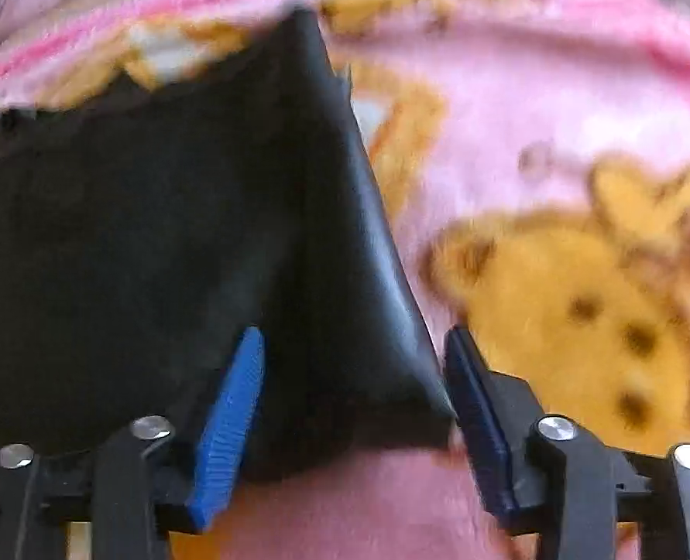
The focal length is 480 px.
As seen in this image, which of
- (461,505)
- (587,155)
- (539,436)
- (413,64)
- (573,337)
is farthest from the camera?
(413,64)

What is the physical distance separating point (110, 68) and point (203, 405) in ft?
1.431

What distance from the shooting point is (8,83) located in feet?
1.467

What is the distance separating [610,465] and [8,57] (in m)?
0.796

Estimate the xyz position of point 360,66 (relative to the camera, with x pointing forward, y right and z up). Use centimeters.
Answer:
(31.2, 1.1, 15.0)

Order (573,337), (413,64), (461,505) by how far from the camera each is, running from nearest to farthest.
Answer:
(461,505)
(573,337)
(413,64)

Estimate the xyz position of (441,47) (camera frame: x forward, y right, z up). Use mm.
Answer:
(306, 69, 165)

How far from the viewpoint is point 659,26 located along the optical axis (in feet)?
0.917

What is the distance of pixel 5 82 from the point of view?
0.457 metres

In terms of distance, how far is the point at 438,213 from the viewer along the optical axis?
0.689ft

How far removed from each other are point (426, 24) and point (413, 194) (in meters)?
0.184

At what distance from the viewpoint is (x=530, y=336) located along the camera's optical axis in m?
0.162

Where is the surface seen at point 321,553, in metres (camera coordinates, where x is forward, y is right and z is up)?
(0.134, -0.008, -0.088)

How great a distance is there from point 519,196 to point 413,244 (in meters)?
0.056

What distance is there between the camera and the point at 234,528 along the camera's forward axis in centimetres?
14.2

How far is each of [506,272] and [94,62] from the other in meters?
0.463

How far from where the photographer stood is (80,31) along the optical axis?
1.693ft

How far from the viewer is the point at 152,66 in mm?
378

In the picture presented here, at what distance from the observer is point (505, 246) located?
0.619 feet

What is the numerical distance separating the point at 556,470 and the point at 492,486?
0.012m

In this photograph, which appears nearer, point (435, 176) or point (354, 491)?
point (354, 491)

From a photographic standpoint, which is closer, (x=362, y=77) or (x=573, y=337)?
(x=573, y=337)
